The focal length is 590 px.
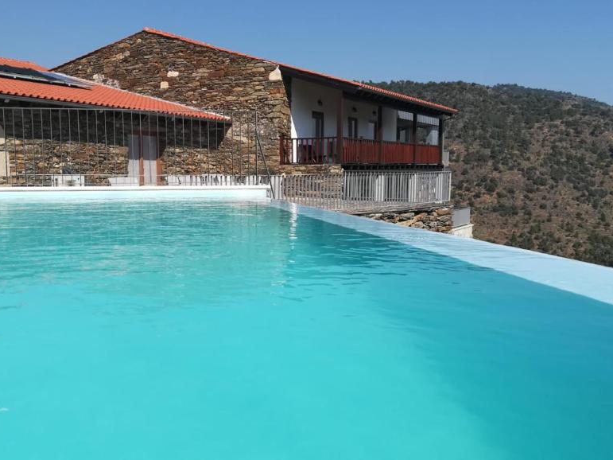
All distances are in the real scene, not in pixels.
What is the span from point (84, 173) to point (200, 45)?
20.9ft

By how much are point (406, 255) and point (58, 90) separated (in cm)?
1450

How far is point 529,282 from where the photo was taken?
401cm

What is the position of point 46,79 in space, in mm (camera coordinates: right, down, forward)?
(-7843, -4550, 17331)

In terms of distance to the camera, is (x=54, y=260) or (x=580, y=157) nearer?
(x=54, y=260)

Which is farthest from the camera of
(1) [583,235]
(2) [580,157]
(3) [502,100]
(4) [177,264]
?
(3) [502,100]

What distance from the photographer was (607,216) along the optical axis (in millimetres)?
48697

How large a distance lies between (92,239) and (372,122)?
67.9 ft

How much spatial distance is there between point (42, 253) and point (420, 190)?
14925 millimetres

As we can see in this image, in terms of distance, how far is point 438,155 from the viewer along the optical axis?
2609 cm

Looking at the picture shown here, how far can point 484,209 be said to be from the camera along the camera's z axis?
49.5m

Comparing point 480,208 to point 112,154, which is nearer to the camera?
point 112,154

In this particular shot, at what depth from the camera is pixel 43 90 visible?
621 inches

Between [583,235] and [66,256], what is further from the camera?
[583,235]

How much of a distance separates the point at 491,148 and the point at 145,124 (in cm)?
4552

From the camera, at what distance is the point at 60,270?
13.9 ft

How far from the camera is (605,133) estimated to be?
61.1m

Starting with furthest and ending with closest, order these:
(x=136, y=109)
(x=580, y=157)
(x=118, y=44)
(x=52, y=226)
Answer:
(x=580, y=157) → (x=118, y=44) → (x=136, y=109) → (x=52, y=226)

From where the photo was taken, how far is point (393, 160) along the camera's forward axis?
22.2m

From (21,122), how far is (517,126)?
2173 inches

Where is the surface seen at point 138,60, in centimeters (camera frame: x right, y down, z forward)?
(-605, -613, 2092)

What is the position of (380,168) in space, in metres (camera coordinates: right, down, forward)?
(2.75, -2.30, 22.21)

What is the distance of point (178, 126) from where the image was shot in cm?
1869
